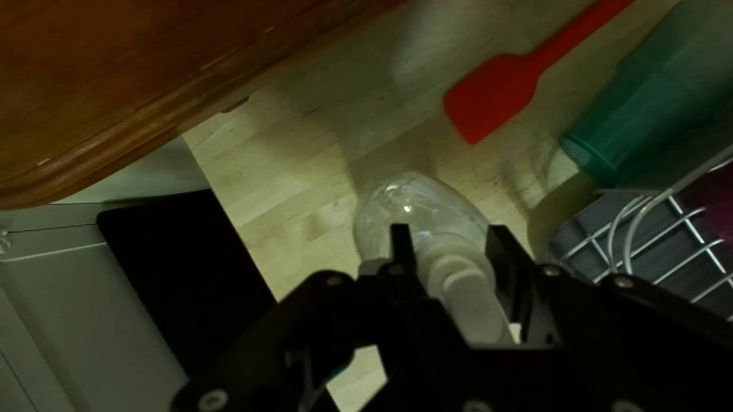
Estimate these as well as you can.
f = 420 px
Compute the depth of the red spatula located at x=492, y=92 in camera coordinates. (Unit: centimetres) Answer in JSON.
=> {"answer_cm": 39.2}
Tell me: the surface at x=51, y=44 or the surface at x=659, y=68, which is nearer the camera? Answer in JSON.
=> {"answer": "surface at x=51, y=44"}
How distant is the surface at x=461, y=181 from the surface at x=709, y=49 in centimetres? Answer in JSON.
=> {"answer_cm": 21.0}
